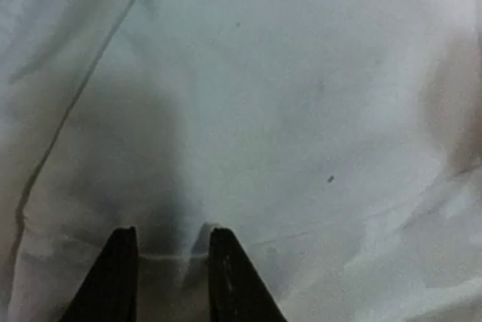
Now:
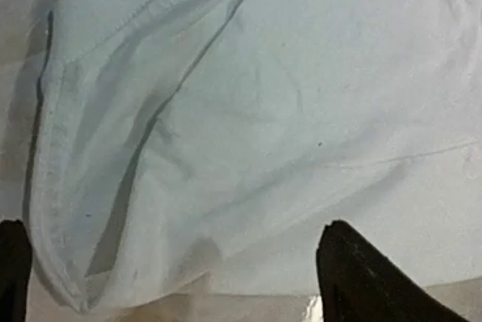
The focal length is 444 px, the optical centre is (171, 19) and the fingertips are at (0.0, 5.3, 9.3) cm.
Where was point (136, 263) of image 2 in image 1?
out of view
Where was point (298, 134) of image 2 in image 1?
[291, 167]
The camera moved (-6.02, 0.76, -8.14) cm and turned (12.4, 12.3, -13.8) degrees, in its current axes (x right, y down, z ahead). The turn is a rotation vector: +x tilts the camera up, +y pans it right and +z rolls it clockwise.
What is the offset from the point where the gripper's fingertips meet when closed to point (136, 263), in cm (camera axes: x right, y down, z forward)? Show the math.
Same point in image 1: out of view, so can't triangulate
Depth ≈ 14.2 cm
Right of the camera ≈ -1.3 cm
Down from the camera ≈ 8.7 cm
From the fingertips = (right, down, depth) − fingertips = (-1.3, 8.7, 14.2) − (0.0, 5.3, 9.3) = (-1.3, 3.4, 4.9) cm
Would the fingertips close on that exact spot? no
